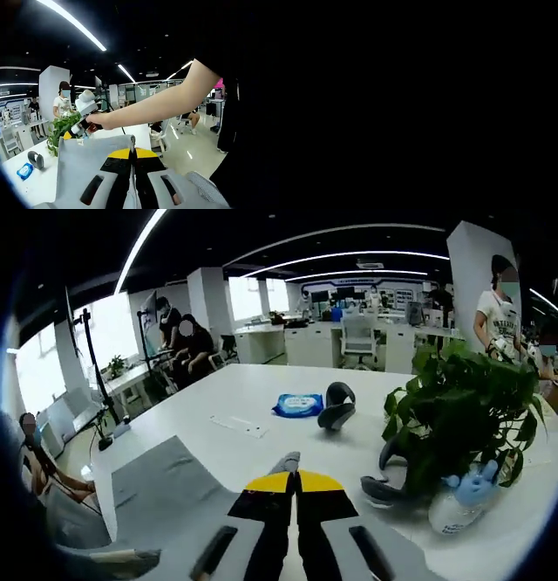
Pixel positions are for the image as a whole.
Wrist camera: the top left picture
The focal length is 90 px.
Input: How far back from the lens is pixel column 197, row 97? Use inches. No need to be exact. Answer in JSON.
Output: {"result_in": 8}
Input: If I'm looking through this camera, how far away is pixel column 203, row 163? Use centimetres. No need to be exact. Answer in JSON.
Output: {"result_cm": 104}
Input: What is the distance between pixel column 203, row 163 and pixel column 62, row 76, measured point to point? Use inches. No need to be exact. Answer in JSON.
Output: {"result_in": 188}
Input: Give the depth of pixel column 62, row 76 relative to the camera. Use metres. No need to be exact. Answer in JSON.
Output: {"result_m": 2.56}
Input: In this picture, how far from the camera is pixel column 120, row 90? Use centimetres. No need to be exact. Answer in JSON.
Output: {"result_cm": 530}
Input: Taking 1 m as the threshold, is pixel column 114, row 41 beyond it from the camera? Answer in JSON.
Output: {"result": true}
